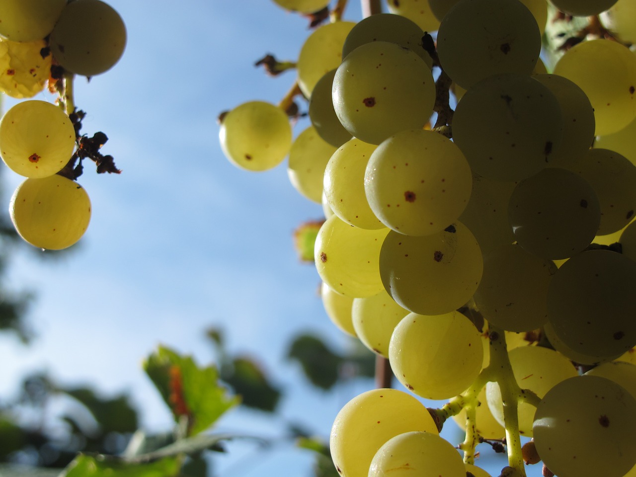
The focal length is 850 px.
Does the yellow-green grape near (417, 183) fit in 30 millimeters of space side to side? True or false?
Answer:
True.
Guess how far the yellow-green grape near (417, 183) is from the lens.
Answer:
119 millimeters.
